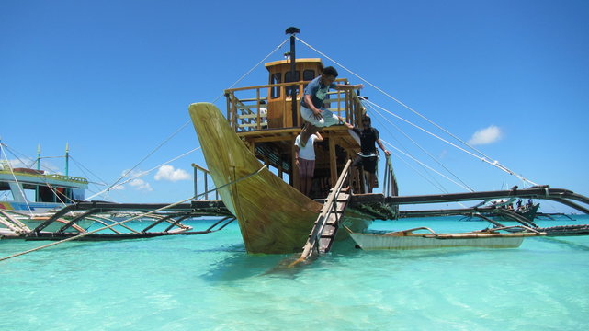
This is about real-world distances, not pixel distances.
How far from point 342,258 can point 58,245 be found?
32.5 feet

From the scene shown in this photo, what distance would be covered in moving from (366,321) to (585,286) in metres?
3.35

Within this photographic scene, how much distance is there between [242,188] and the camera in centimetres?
621

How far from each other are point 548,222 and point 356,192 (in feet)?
144

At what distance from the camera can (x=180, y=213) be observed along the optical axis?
1242 centimetres

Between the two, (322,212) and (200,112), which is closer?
(200,112)

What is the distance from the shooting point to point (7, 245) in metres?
13.0

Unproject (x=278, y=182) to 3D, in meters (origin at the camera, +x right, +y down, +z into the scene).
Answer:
(-0.25, 0.27, 6.34)

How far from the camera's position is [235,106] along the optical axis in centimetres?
960

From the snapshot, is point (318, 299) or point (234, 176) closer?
point (318, 299)

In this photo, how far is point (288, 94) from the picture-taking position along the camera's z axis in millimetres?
10484

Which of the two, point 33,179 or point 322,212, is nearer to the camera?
point 322,212

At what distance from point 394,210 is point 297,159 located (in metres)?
7.94

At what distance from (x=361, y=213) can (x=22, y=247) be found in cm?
1009

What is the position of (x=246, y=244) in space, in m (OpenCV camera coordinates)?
(-0.85, 1.40, 7.06)

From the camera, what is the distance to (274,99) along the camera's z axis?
1037cm

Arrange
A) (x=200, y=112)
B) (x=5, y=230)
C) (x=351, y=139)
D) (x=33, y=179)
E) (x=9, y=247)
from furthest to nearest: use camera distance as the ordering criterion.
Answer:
1. (x=33, y=179)
2. (x=5, y=230)
3. (x=9, y=247)
4. (x=351, y=139)
5. (x=200, y=112)

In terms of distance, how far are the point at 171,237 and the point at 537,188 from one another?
522 inches

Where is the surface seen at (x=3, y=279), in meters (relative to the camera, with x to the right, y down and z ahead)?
(-4.62, 1.80, 6.26)

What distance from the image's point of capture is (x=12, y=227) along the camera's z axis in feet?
43.2

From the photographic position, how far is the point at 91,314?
3965 millimetres

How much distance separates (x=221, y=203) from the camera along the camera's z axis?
27.9ft

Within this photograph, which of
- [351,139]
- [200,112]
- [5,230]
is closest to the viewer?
[200,112]
